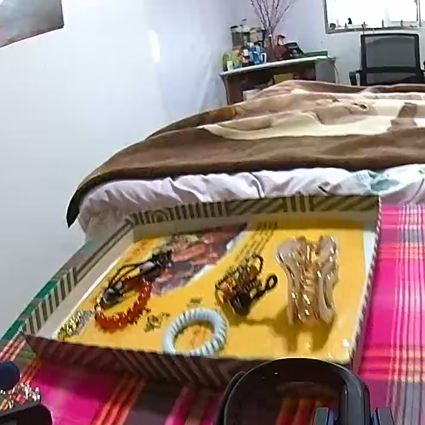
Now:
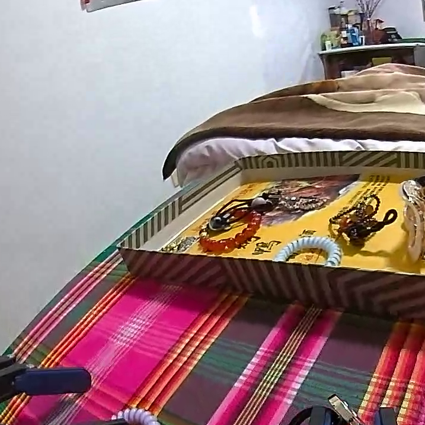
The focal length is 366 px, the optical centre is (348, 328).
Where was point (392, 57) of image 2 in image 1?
[293, 72]
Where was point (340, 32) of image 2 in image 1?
[242, 51]
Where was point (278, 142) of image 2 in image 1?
[174, 181]
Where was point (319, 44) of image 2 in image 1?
[220, 65]
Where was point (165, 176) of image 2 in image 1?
[70, 223]
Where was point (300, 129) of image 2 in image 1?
[196, 165]
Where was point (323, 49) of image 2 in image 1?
[225, 70]
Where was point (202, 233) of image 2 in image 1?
[97, 307]
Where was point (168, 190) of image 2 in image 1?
[72, 239]
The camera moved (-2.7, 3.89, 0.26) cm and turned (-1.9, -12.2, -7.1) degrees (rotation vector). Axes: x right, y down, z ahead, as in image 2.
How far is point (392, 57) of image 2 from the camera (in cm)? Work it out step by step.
Same point in image 1: (293, 72)
Lens distortion: too large to triangulate
Depth by eye ≈ 208.7 cm
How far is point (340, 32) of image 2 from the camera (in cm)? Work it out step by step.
Same point in image 1: (242, 51)
Lens distortion: too large to triangulate
Depth by eye ≈ 208.0 cm
